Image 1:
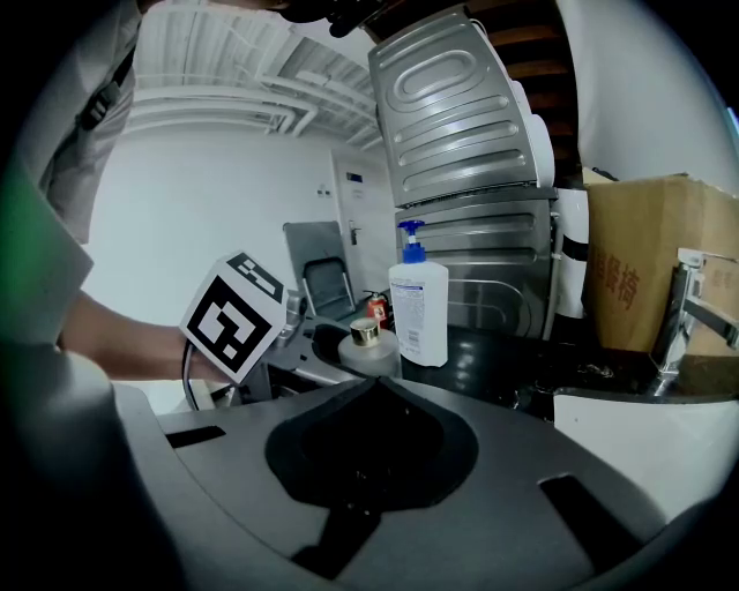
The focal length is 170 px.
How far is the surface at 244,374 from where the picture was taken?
100 millimetres
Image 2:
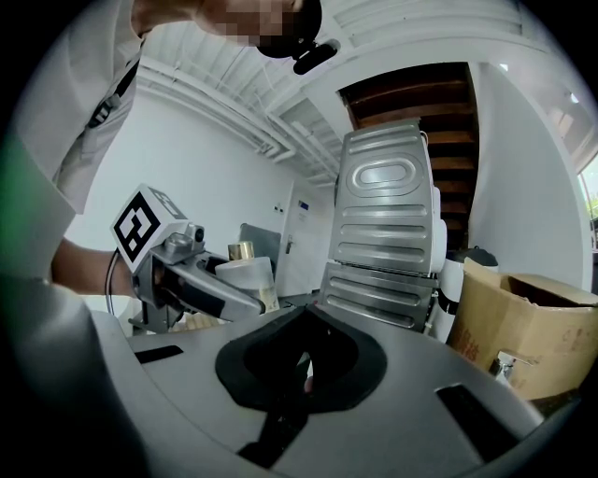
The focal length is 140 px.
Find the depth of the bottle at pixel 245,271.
131 millimetres
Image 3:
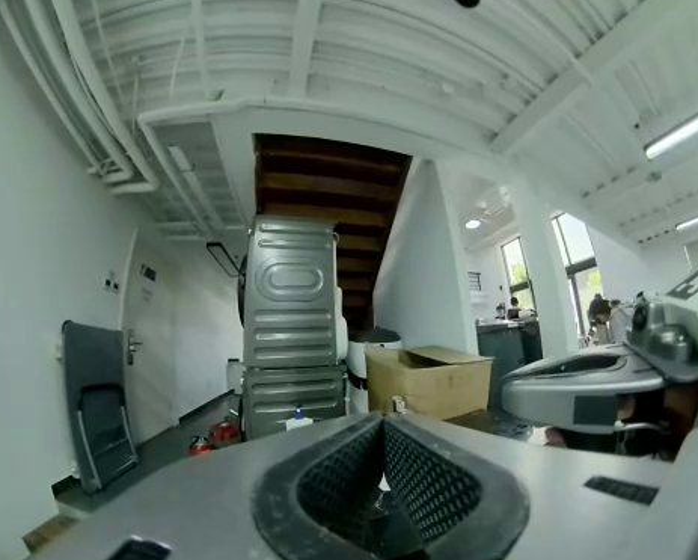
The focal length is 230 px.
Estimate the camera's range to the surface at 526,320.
1546 millimetres
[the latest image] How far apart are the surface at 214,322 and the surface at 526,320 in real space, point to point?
4456 millimetres
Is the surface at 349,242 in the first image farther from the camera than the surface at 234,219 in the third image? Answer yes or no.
no
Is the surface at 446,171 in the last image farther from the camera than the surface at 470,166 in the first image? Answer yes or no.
yes
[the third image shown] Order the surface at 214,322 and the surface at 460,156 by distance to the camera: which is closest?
the surface at 460,156
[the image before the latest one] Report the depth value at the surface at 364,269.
587 millimetres
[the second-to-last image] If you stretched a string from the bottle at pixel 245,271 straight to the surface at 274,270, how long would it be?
1904 millimetres
